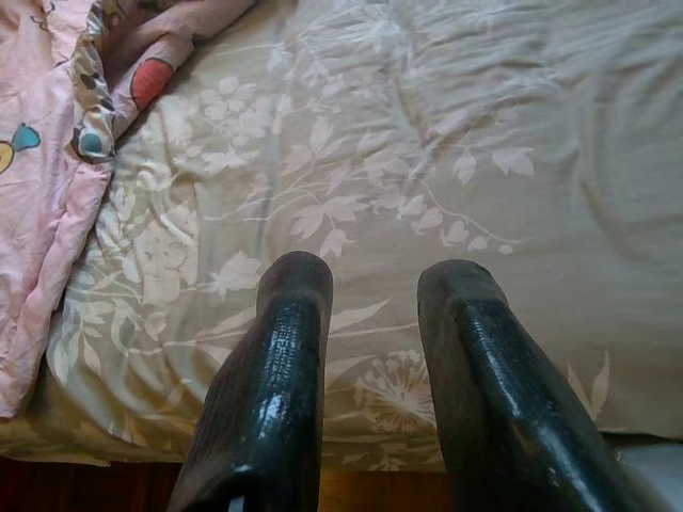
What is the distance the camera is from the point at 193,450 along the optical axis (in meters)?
0.06

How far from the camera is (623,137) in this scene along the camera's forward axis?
1.160ft

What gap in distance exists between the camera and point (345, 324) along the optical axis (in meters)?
0.36

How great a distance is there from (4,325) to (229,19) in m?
0.45

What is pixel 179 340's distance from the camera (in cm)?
39.5

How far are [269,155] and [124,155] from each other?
0.642 ft

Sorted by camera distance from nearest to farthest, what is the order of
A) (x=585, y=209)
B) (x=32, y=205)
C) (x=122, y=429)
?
(x=585, y=209) < (x=122, y=429) < (x=32, y=205)

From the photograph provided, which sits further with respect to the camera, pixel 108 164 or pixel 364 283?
pixel 108 164

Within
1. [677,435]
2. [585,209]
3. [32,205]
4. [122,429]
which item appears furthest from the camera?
[32,205]

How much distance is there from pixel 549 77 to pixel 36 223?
554mm

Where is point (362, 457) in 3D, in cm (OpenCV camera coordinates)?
(1.8, 18.1, 38.5)

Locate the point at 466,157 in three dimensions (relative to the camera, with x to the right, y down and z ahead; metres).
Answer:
(0.114, -0.091, 0.389)

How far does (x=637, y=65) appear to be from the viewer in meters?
0.38

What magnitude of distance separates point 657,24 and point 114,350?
0.60m

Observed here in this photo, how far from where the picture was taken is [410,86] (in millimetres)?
446

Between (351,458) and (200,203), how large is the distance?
0.30 m

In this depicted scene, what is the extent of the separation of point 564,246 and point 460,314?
11.93 inches

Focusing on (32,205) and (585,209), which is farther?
(32,205)

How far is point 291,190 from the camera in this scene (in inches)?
16.99

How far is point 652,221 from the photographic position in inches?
12.58

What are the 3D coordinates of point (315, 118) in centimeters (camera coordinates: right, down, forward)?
(-2.9, -15.0, 46.5)

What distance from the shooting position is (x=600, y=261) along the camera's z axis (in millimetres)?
319

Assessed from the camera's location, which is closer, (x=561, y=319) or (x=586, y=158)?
(x=561, y=319)
